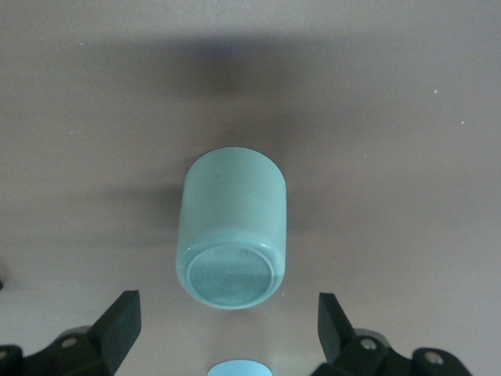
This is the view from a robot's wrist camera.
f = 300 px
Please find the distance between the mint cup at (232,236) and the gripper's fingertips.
approx 4.4 cm
